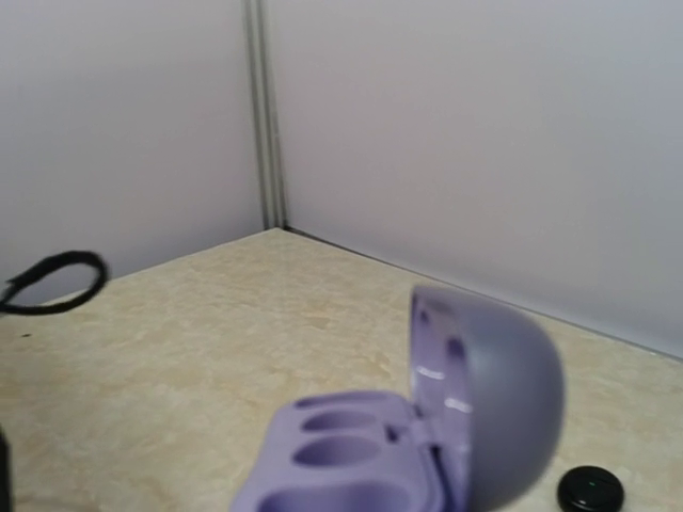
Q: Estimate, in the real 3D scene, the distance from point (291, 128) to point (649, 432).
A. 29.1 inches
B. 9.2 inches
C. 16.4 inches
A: A
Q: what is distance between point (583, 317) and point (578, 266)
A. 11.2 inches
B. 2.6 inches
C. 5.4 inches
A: B
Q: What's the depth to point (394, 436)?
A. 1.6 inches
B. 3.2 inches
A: B
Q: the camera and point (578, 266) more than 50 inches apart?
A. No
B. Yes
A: A
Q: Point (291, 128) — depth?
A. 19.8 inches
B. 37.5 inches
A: B
